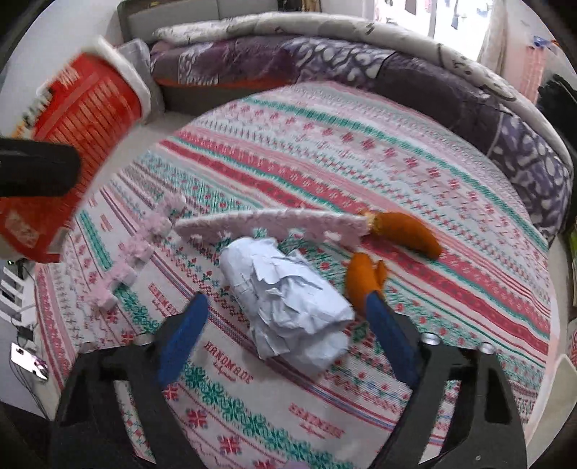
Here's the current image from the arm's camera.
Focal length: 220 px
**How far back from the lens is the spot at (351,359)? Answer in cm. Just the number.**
12.6

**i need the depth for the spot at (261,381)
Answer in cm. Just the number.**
12.1

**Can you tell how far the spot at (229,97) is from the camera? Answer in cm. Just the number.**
62.9

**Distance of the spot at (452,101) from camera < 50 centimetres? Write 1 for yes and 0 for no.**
1

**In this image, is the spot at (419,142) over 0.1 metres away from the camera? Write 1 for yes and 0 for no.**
1

